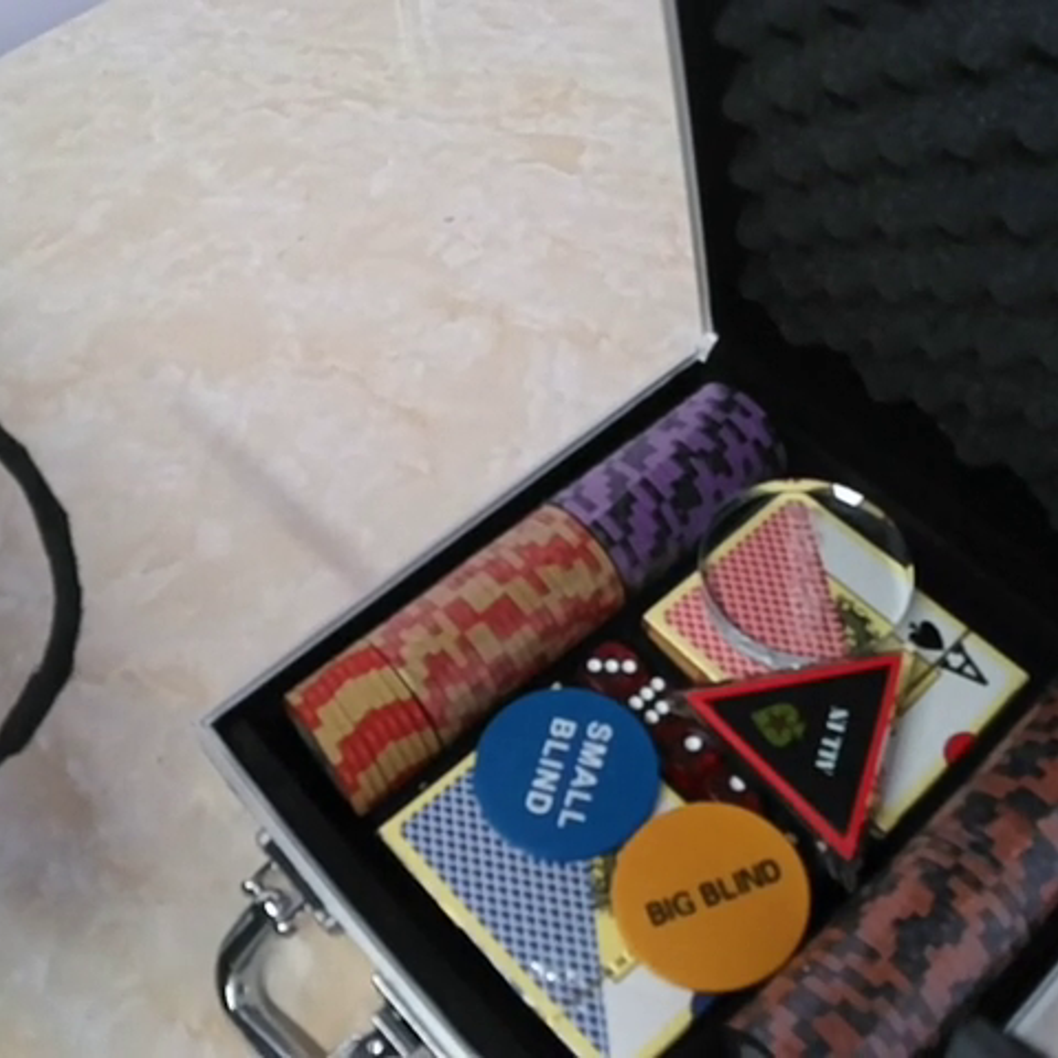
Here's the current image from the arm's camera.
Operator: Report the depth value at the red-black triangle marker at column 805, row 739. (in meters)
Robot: Somewhere near 0.279 meters.
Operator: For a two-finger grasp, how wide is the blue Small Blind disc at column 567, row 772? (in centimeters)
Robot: About 4.9 centimeters across.
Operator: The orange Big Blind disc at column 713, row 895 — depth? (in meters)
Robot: Roughly 0.264 meters.
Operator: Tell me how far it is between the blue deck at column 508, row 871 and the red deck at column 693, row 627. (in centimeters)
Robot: They're about 8.8 centimeters apart.
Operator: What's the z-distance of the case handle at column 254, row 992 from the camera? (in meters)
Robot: 0.284 meters or so.
